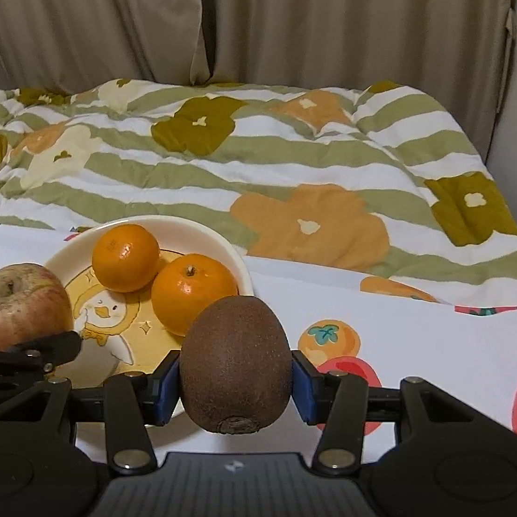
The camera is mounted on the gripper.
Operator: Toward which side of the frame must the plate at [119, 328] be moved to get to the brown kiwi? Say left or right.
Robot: right
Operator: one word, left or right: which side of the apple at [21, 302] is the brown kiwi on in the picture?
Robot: right
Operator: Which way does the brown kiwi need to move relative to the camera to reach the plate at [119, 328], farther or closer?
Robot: farther
